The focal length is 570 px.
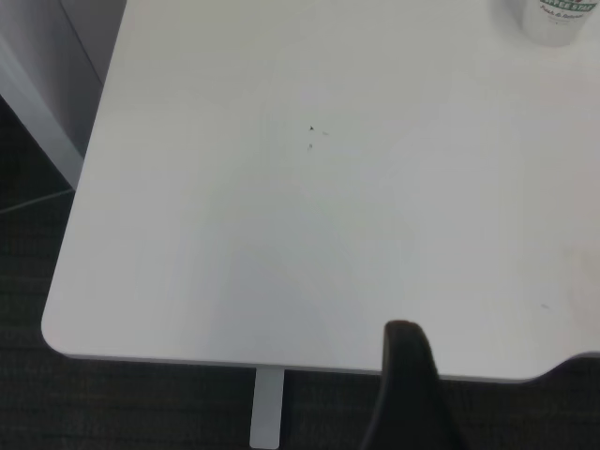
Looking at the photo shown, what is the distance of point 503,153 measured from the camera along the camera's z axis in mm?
554

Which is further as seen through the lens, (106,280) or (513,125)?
(513,125)

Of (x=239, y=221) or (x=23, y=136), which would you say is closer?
(x=239, y=221)

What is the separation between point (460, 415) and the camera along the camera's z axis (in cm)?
134.3

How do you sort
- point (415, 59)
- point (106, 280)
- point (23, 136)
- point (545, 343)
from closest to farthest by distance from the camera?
point (545, 343) → point (106, 280) → point (415, 59) → point (23, 136)

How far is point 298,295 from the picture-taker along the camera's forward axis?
1.635 ft

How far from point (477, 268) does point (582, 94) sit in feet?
0.74

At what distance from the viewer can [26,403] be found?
1412mm

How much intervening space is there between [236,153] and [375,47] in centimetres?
19.5

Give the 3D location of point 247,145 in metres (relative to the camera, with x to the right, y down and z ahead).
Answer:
(-0.058, -0.086, 0.570)

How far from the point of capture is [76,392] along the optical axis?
1417mm

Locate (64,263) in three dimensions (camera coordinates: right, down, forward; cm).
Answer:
(-21.8, 2.9, 52.2)

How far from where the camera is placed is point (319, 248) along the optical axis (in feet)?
1.70

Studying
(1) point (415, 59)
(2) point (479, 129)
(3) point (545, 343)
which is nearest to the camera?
(3) point (545, 343)

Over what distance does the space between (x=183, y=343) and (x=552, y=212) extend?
0.35 m

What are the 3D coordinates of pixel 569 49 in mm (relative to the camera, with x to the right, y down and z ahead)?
(275, -191, 606)

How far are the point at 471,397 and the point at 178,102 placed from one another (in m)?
1.06

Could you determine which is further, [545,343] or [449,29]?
[449,29]

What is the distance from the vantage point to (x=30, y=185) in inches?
66.86

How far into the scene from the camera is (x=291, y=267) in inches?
20.09

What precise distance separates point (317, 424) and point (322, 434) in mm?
26

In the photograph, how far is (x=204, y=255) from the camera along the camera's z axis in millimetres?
519

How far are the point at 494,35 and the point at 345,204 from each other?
0.858 ft
